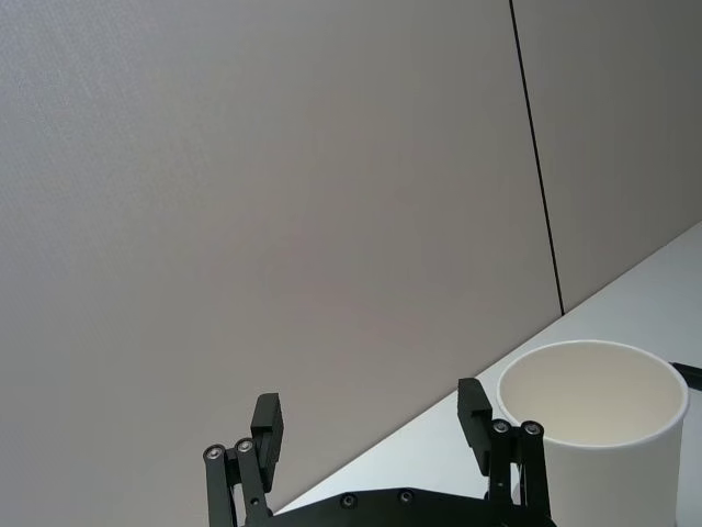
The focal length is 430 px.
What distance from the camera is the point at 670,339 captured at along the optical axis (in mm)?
421

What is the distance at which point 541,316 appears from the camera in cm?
47.8

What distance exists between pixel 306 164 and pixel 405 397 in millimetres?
228

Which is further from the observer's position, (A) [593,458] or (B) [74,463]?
(B) [74,463]

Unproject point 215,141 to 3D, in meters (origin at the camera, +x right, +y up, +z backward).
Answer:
(-0.093, 0.079, -0.293)

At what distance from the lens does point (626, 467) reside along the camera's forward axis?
18.9 centimetres

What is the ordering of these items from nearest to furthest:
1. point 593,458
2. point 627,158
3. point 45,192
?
point 593,458 < point 45,192 < point 627,158

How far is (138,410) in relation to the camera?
28.9cm

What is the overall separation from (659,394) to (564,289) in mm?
281

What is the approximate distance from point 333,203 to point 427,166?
9.7 centimetres

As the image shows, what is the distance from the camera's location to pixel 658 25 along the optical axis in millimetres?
514

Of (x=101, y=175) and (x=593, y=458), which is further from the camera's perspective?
(x=101, y=175)

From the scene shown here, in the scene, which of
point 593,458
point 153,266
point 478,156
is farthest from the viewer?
point 478,156

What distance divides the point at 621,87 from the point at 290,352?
1.569ft

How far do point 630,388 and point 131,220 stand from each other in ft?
1.04

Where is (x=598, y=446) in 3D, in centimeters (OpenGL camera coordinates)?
(10.7, -8.3, -18.7)

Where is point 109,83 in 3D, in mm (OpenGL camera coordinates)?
(-148, 105, -260)

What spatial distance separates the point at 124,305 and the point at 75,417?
7.6cm

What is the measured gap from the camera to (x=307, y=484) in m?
0.36

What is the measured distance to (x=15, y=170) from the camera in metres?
0.24

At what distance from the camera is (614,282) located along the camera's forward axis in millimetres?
532

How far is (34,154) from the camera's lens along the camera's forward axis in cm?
24.7

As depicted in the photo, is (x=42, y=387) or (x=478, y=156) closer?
(x=42, y=387)
